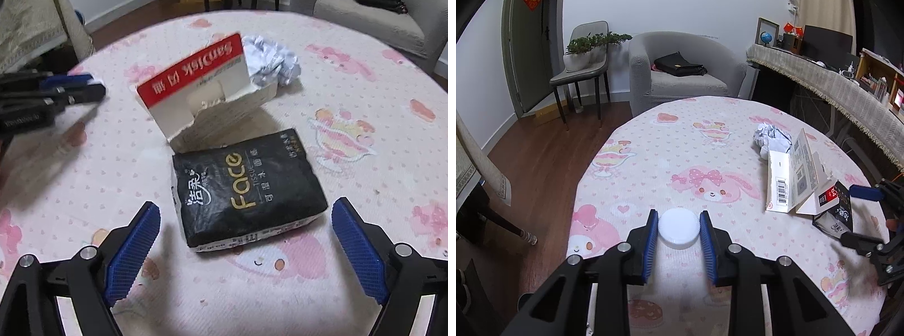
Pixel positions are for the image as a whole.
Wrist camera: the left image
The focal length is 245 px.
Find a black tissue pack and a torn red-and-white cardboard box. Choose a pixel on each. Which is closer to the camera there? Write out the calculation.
Black tissue pack: pixel (246, 188), depth ~ 11.5 cm
Torn red-and-white cardboard box: pixel (201, 88), depth ~ 16.1 cm
Compare the depths: 11.5 < 16.1
Closer: black tissue pack
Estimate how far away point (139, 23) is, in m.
1.627
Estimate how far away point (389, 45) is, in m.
0.810
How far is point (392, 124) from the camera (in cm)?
17.9
